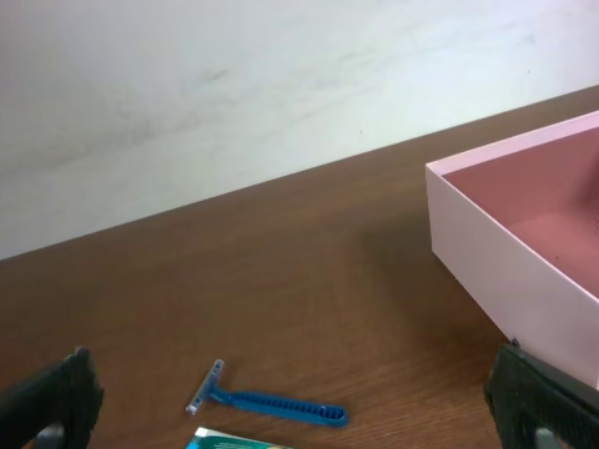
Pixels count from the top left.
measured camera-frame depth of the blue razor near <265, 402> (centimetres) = 28.8
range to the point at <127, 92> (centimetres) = 55.3
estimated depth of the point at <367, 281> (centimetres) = 37.8
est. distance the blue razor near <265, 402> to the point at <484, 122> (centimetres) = 52.5
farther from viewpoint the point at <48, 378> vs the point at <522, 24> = point at <522, 24>
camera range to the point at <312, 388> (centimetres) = 29.5
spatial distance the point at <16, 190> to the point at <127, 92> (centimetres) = 23.2
